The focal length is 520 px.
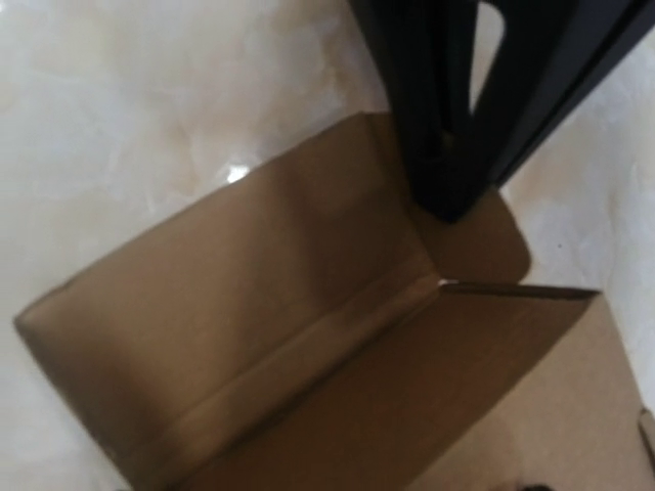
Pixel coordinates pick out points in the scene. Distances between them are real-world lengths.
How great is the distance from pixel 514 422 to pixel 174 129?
10.5cm

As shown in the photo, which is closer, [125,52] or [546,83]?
[546,83]

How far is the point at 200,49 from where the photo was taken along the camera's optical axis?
13.3cm

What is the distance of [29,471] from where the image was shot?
115mm

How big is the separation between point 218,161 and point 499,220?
0.244 ft

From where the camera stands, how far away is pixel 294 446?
0.383 ft

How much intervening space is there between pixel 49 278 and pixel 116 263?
0.056 ft

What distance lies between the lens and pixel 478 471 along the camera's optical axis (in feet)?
0.29

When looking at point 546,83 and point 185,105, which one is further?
point 185,105

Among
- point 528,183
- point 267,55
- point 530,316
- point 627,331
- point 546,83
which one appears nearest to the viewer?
point 546,83

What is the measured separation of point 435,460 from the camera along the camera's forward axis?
0.283 ft

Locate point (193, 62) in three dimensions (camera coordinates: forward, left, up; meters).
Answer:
(0.132, 0.034, 0.049)

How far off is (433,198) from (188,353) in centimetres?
7.4

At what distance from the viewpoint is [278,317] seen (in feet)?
0.45

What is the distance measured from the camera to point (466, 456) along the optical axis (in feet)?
0.29

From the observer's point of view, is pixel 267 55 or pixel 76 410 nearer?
pixel 76 410

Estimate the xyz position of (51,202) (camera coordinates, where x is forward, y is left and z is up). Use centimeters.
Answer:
(11.9, 6.6, 1.1)

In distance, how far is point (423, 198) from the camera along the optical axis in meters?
0.14

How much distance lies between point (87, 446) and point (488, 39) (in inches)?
7.03

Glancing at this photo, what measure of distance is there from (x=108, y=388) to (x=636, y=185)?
0.21 m

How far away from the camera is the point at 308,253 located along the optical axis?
5.57 inches

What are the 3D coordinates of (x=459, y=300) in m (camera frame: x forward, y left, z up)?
(0.142, -0.038, -0.015)

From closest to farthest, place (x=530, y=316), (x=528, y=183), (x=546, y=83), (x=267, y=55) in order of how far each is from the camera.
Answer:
(x=546, y=83), (x=530, y=316), (x=267, y=55), (x=528, y=183)
